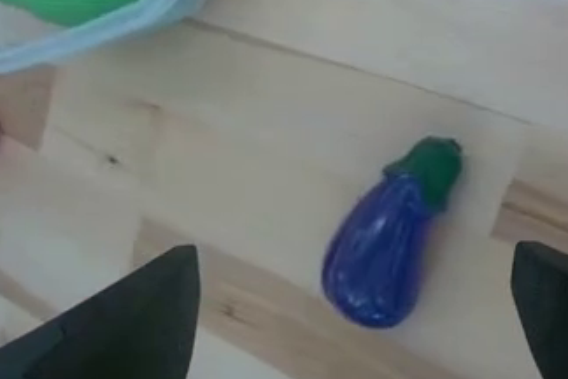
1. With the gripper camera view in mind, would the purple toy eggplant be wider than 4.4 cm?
No.
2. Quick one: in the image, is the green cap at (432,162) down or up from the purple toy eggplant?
up
